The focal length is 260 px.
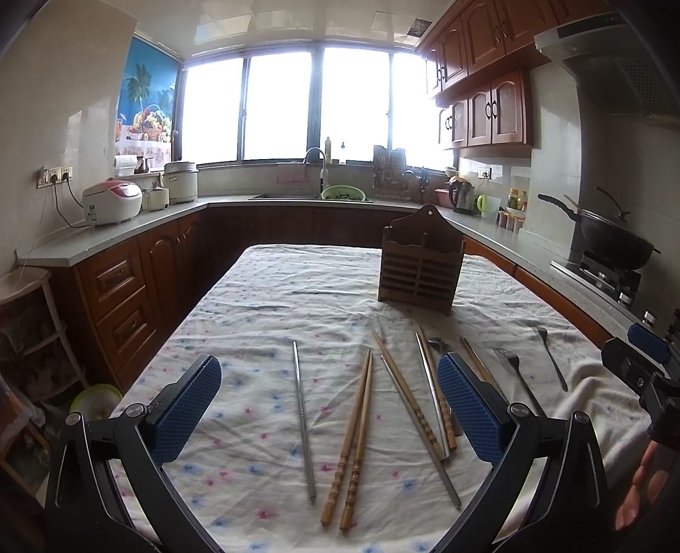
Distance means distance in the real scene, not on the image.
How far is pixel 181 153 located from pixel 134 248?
5.646 ft

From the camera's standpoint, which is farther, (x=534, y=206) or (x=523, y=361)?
(x=534, y=206)

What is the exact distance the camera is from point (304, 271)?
614 mm

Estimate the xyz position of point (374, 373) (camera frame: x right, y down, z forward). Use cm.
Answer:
(5.9, 11.7, 30.9)

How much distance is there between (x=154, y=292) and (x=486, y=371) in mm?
1297

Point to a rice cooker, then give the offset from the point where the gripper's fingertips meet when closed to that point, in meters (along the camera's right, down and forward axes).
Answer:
(111,207), offset (-1.014, -0.371, 0.762)

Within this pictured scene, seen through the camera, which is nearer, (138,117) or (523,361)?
(523,361)

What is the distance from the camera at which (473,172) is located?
181.8cm

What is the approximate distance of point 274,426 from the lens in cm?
22.6

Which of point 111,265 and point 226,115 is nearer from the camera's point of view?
point 111,265

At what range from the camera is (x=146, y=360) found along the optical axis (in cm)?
97.0

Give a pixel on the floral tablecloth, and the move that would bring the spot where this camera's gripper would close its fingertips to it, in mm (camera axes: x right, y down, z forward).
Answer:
(264, 323), offset (-98, 35, 268)

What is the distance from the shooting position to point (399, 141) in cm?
205.8

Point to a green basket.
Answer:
(342,194)

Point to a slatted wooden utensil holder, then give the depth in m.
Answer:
(419, 270), 0.442 m

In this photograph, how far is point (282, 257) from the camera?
0.70 metres

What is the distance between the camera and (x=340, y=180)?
6.554 feet

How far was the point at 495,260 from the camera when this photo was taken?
83.1 centimetres

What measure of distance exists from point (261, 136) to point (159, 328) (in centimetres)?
182.8

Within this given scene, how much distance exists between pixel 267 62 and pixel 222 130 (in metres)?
0.79

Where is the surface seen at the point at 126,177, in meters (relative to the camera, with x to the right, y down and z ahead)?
(-1.355, -0.690, 1.290)
